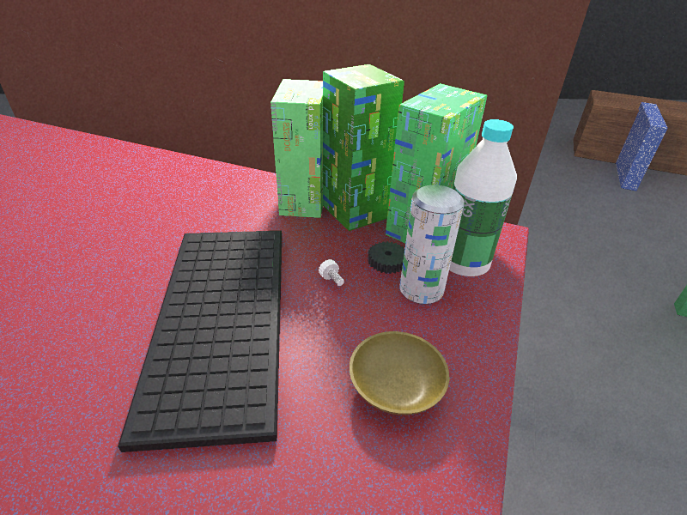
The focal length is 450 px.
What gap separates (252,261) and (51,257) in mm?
264

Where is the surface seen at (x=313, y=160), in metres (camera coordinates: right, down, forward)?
(-0.041, -0.130, 0.607)

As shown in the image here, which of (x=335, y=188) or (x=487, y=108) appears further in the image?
(x=487, y=108)

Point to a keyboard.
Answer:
(213, 348)

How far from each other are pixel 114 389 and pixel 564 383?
1497 mm

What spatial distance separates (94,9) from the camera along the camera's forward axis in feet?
3.469

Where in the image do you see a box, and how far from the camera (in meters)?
[299, 147], 0.596 meters

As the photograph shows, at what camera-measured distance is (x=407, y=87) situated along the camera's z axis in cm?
90.4

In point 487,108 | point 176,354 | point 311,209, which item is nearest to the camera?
point 176,354

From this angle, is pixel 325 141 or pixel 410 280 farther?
pixel 325 141

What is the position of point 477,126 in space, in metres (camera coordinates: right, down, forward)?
(0.168, -0.165, 0.567)

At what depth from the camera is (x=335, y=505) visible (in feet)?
1.154

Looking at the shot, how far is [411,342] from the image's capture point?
0.459 m

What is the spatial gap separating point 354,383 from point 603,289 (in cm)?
185.1

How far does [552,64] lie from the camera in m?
0.791

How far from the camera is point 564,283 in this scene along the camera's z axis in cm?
193.0

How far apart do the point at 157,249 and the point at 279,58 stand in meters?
0.565

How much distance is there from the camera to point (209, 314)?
485 millimetres

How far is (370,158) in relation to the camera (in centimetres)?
58.5
